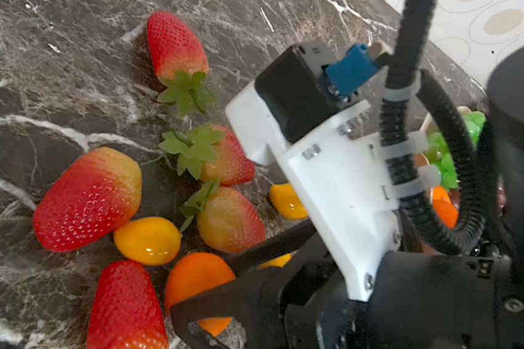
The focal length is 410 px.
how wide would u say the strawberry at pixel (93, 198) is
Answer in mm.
37 millimetres

